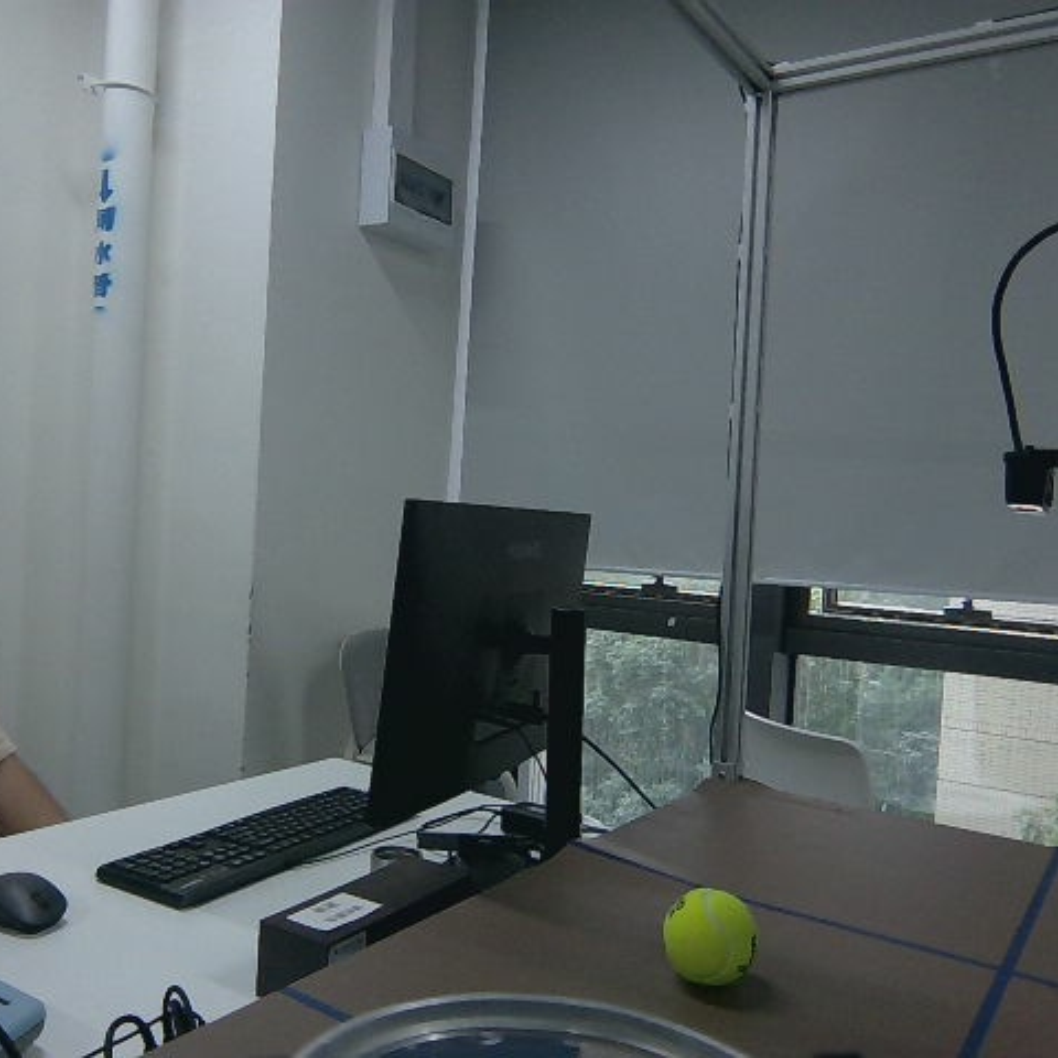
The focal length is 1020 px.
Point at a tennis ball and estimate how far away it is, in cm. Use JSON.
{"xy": [710, 931], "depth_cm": 74.5}
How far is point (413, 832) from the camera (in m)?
1.337
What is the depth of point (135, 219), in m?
2.334
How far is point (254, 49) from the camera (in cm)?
224.9
